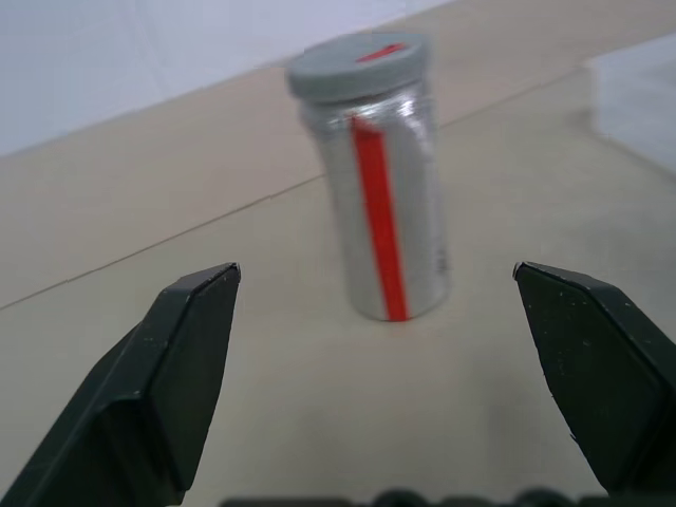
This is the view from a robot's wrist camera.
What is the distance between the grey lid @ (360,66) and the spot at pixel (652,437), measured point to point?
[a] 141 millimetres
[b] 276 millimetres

[a] 141 millimetres

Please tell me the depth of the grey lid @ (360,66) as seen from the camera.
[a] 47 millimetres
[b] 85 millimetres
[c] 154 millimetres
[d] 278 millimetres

[c] 154 millimetres

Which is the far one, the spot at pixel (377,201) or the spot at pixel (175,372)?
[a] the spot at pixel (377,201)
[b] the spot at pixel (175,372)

[a] the spot at pixel (377,201)

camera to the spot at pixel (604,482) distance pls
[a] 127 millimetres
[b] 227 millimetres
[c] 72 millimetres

[c] 72 millimetres

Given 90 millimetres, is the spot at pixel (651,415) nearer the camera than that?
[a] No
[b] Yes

[b] Yes

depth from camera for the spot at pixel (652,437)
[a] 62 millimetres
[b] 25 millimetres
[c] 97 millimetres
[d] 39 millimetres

[a] 62 millimetres

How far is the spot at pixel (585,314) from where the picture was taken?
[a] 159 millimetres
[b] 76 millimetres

[b] 76 millimetres

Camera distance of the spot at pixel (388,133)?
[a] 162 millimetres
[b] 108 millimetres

[a] 162 millimetres

